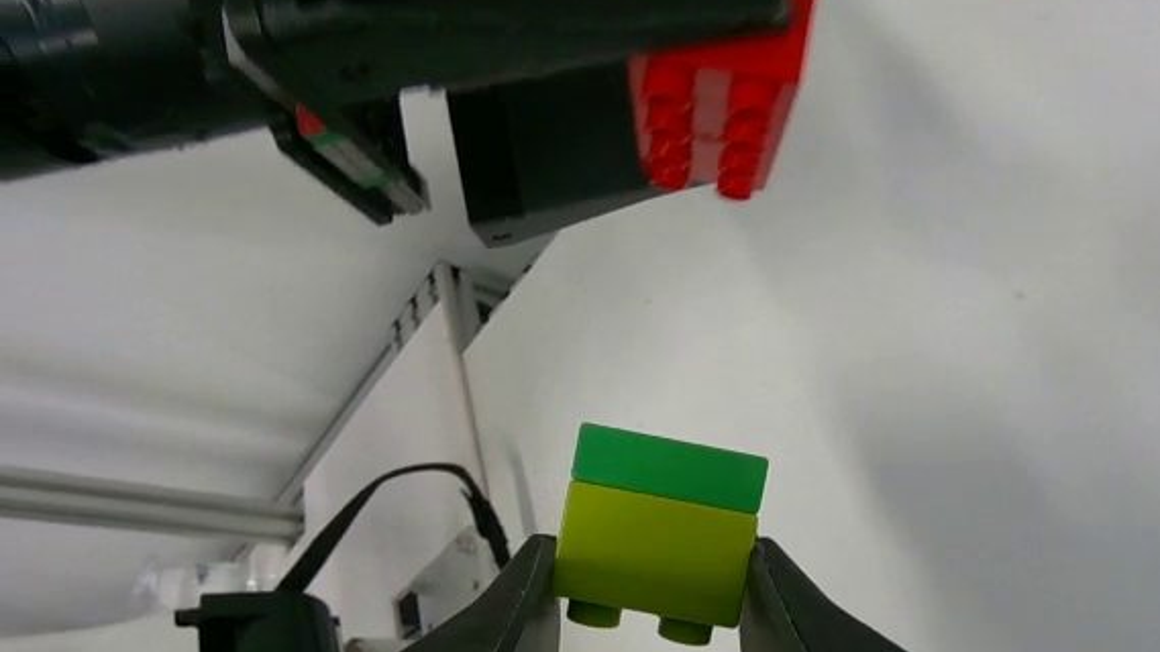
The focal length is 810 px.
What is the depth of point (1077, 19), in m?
0.294
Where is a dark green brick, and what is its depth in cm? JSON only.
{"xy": [669, 465], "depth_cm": 13.1}
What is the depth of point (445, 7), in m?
0.129
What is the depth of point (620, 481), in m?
0.130
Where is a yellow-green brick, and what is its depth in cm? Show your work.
Pixel: (655, 551)
Opposite edges: (643, 609), (665, 497)
Apparent span = sqrt((665 - 643)**2 + (609 - 497)**2) = 114 px
Actual span ~ 1.9 cm
Distance = focal length * actual span / apparent span = 810 * 1.9 / 114 = 13.5 cm
